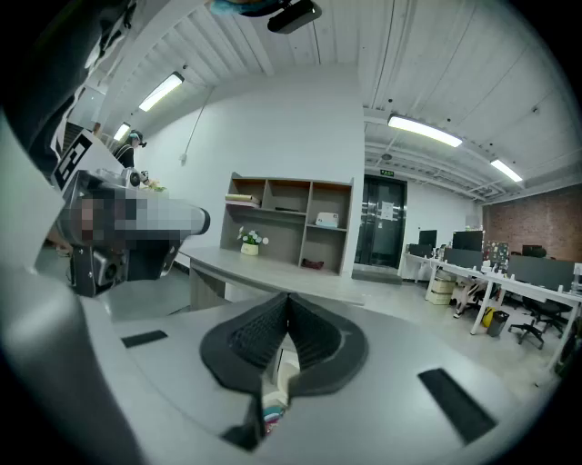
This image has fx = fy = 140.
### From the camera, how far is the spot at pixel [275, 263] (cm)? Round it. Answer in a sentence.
The spot at pixel [275, 263] has a depth from the camera of 85 cm.

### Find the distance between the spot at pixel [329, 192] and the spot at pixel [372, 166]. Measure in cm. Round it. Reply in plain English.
Straight-line distance, the spot at pixel [329, 192] to the spot at pixel [372, 166]: 281 cm.

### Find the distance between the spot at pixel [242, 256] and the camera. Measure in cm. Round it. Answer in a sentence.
The estimated depth of the spot at pixel [242, 256] from the camera is 89 cm.

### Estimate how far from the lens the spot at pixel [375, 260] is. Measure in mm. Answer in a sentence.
The spot at pixel [375, 260] lies at roughly 3145 mm from the camera.

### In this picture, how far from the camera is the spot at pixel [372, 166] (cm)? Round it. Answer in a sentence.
Seen from the camera, the spot at pixel [372, 166] lies at a depth of 284 cm.

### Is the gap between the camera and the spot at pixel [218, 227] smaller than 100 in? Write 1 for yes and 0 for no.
1

